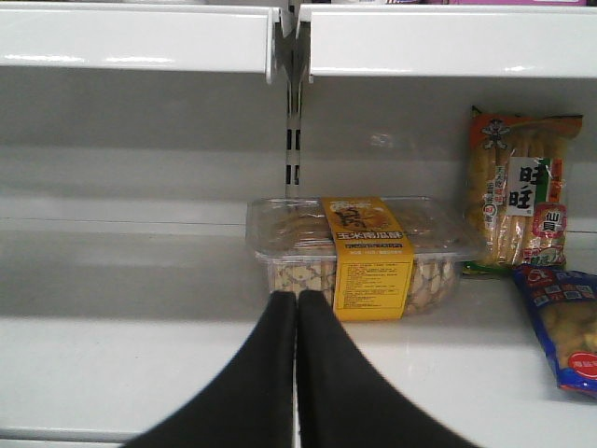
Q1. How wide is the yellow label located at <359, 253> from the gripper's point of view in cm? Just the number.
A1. 7.4

